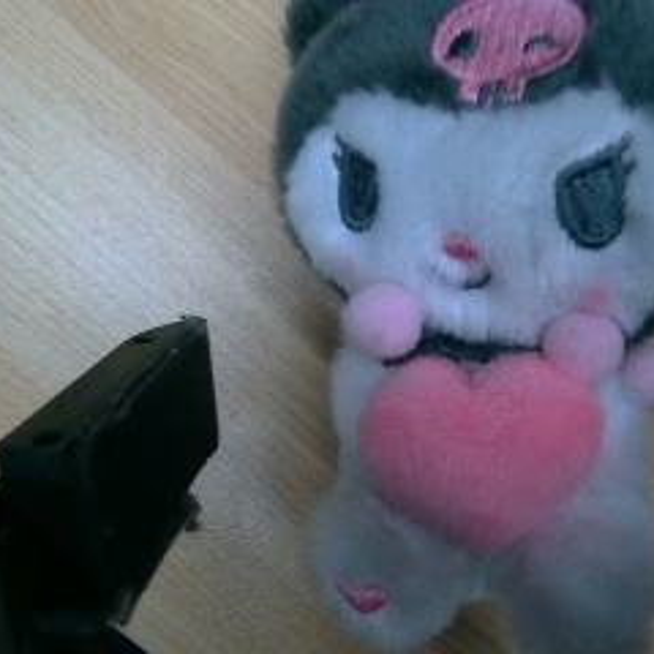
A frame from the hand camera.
After mirroring the image left-to-right, which would appear higher, the fat pink felt heart near [483, 445] or the small plush toy near [505, 273]?
1) the fat pink felt heart
2) the small plush toy
Answer:
2)
Were the photo reflected across its horizontal midline, where would the small plush toy near [505, 273] end up, right or left?
1) right
2) left
Answer:
1)
